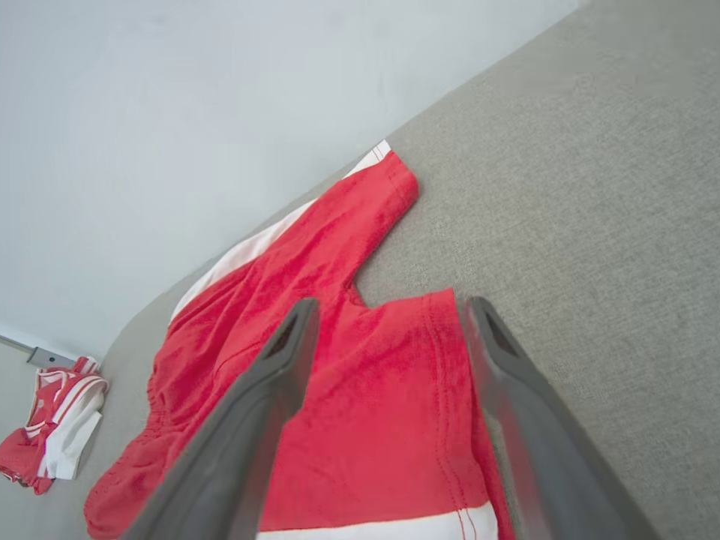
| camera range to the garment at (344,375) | 212 millimetres |
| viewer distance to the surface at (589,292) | 171 millimetres |
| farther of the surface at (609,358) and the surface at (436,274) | The surface at (436,274) |
